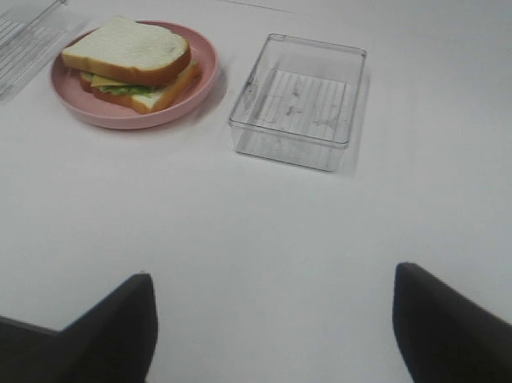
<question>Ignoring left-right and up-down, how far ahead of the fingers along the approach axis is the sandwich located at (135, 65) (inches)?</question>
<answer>approximately 15.9 inches</answer>
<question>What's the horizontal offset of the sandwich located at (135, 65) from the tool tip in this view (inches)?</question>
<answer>left: 5.6 inches</answer>
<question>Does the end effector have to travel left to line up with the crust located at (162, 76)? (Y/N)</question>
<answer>Y</answer>
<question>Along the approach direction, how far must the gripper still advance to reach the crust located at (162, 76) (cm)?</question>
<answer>approximately 40.8 centimeters</answer>
